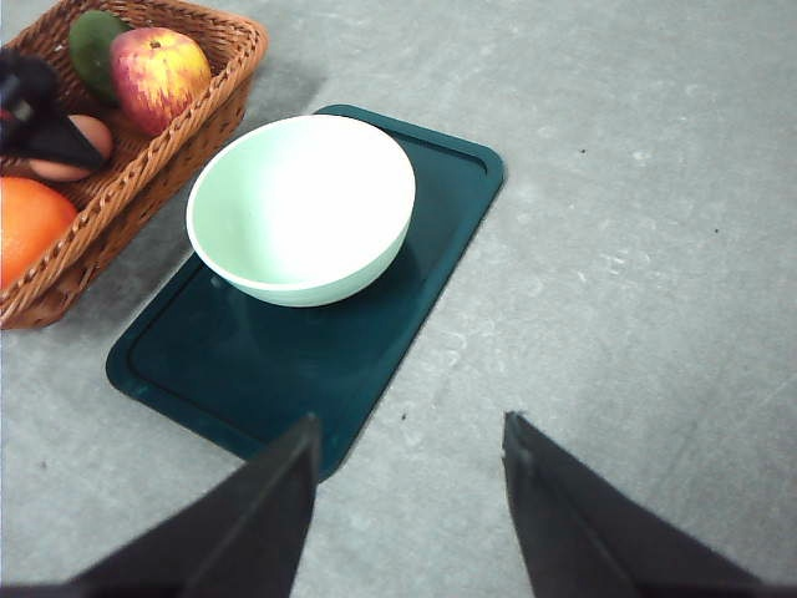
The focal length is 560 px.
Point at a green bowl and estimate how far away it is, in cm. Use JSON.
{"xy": [300, 206], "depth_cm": 38.1}
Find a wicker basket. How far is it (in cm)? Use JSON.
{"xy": [163, 163], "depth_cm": 36.2}
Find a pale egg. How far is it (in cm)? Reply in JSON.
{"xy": [94, 131], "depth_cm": 39.9}
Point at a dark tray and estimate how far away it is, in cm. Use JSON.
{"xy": [424, 287], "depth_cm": 35.8}
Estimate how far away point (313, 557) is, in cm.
28.5
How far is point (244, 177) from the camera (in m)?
0.358
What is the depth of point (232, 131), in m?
0.449
